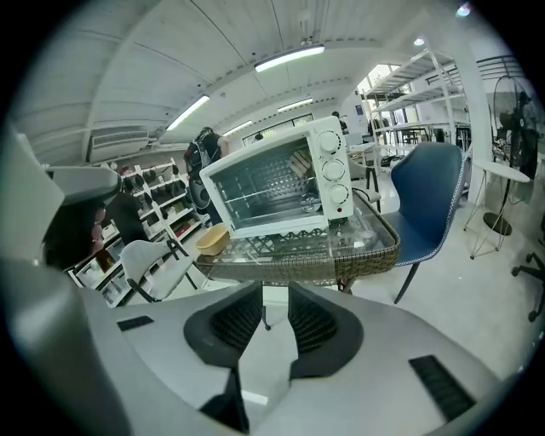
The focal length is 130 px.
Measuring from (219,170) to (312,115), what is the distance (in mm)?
5371

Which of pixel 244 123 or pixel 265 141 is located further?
pixel 244 123

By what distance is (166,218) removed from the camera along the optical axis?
2.283 m

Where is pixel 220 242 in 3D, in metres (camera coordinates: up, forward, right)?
(-0.084, 0.433, -0.196)

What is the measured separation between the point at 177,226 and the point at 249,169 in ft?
10.459

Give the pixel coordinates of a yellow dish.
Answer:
(214, 239)

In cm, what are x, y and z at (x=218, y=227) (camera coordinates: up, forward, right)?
(-4.1, 55.1, -25.6)

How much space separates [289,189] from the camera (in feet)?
1.915

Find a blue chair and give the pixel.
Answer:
[430,192]

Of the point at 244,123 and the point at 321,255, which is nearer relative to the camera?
the point at 321,255

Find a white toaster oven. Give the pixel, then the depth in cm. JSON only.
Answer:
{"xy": [281, 183], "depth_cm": 58.2}

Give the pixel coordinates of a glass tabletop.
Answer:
(375, 248)

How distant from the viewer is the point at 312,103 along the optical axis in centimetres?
369.8

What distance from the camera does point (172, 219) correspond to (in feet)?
8.020

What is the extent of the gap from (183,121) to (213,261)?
4091mm

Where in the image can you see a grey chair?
[157,265]

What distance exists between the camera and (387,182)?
2.047 m

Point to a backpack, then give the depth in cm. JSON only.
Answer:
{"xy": [205, 157], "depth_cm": 138.2}

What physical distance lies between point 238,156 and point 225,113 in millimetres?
4396

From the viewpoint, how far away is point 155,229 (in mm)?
2021

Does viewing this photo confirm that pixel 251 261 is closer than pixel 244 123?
Yes

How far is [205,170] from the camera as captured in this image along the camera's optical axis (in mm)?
367

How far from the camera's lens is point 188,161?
4.453 ft
